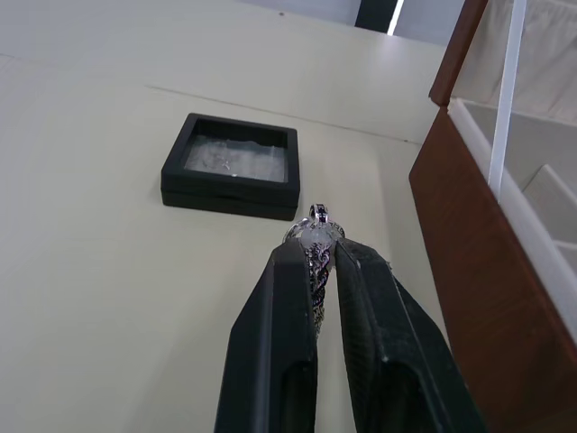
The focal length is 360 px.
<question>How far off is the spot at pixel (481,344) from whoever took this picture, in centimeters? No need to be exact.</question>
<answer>Somewhere near 12 cm.</answer>
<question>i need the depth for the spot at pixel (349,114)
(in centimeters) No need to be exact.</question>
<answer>Roughly 31 cm.</answer>
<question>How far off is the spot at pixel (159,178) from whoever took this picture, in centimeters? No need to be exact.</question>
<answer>Looks like 19 cm.</answer>
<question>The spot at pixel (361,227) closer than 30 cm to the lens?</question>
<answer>yes</answer>
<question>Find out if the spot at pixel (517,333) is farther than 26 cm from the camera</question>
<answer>no</answer>
